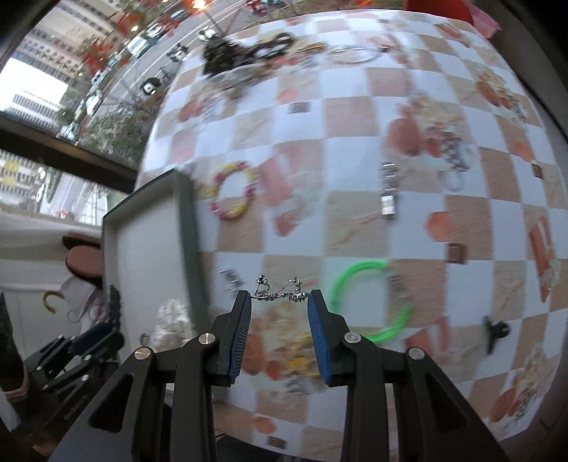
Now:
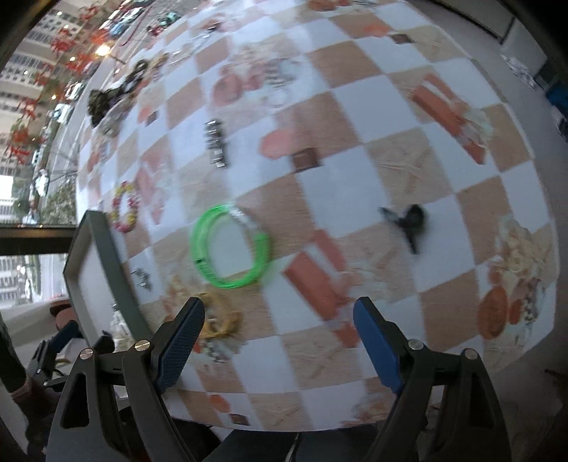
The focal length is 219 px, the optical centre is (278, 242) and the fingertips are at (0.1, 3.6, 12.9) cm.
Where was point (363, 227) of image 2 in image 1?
[469, 325]
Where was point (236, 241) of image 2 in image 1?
[374, 297]
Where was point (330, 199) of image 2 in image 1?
[460, 296]
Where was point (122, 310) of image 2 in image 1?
[193, 307]
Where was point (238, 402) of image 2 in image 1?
[288, 430]
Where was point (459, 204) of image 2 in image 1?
[521, 327]
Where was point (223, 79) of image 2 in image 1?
[403, 121]
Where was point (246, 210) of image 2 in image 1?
[402, 278]
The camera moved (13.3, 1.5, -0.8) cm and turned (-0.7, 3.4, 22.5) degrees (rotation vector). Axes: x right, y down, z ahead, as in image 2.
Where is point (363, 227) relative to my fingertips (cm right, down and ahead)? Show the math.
Match in image 1: (469, 325)
Lens distortion: too large to triangulate
Estimated depth: about 16.6 cm
Right of the camera: about 6.8 cm
Down from the camera: about -1.2 cm
From the fingertips = (right, down, depth) - fingertips = (6.8, -1.2, 16.6) - (0.1, 3.6, 12.9) = (6.7, -4.8, 3.7) cm
Between the fingers? no
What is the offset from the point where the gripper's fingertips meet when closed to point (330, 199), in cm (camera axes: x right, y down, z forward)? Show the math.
Match in image 1: (460, 296)
Lens distortion: too large to triangulate
Estimated depth: about 17.4 cm
Right of the camera: about 4.3 cm
Down from the camera: about -3.5 cm
From the fingertips = (right, down, depth) - fingertips = (4.3, -3.5, 17.4) - (0.1, 3.6, 12.9) = (4.2, -7.1, 4.5) cm
Between the fingers? no
